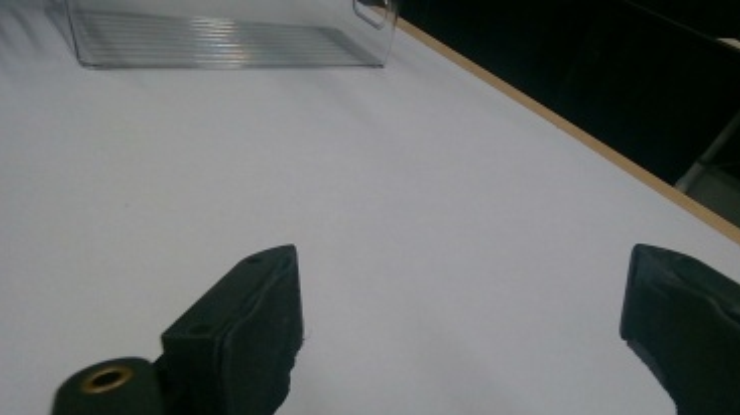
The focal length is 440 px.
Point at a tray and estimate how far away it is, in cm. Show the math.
Pixel: (226, 33)
Edges: (67, 35), (394, 35)
Span in pixels = 394 − 67 = 327 px
True span ≈ 25.4 cm
Distance from the camera = focal length × true span ÷ span in pixels = 440 × 25.4 ÷ 327 = 34.2 cm
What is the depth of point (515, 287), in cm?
24.0
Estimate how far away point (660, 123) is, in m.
1.53
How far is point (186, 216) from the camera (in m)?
0.21
